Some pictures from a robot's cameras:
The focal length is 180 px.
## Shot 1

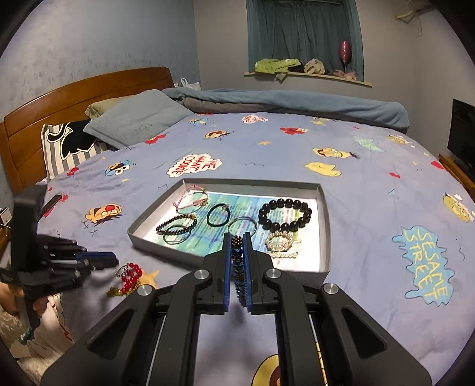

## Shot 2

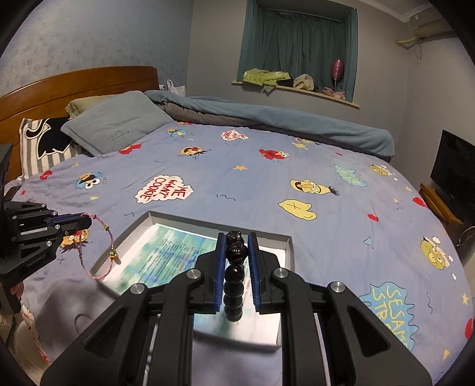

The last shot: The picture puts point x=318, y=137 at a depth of 1007 mm.
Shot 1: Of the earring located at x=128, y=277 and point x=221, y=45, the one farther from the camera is point x=221, y=45.
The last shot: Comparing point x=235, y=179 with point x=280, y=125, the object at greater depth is point x=280, y=125.
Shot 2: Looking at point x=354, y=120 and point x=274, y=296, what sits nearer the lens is point x=274, y=296.
